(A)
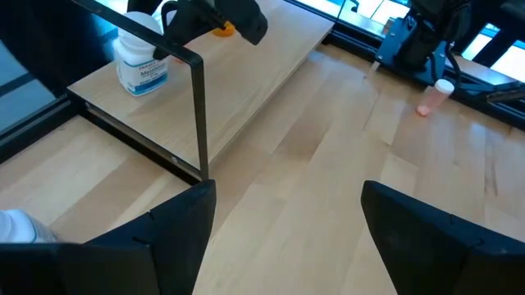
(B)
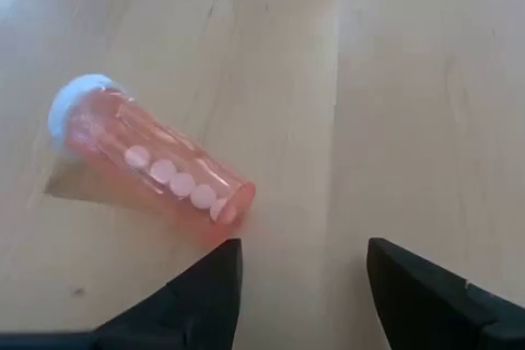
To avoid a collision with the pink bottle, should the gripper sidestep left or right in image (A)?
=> left
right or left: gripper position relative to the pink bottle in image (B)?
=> right
